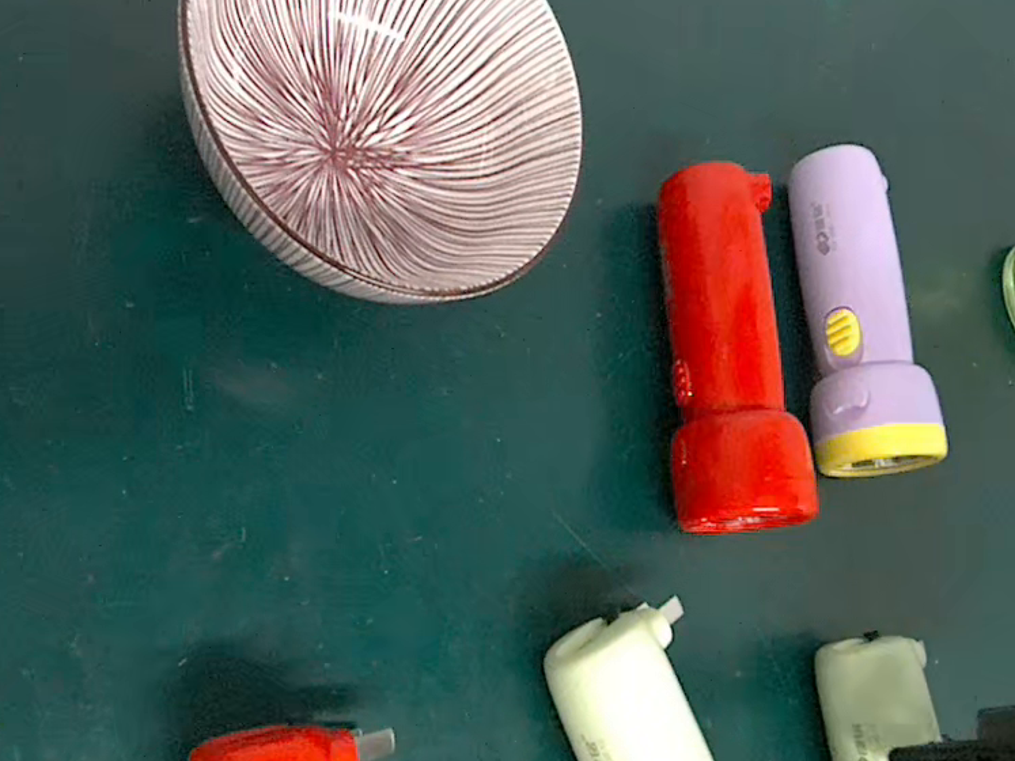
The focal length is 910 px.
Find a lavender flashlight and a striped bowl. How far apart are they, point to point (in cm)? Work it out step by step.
Lavender flashlight: pixel (882, 432), depth: about 33.0 cm
Striped bowl: pixel (374, 59), depth: about 27.0 cm
Difference across the image: about 20.7 cm
Depth difference = 33.0 - 27.0 = 6.0 cm
Distance = sqrt(difference across the image^2 + depth difference^2) = sqrt(20.7^2 + 6.0^2) = 21.6 cm
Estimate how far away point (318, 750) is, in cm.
21.6
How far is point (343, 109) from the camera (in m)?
0.27
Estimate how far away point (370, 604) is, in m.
0.26
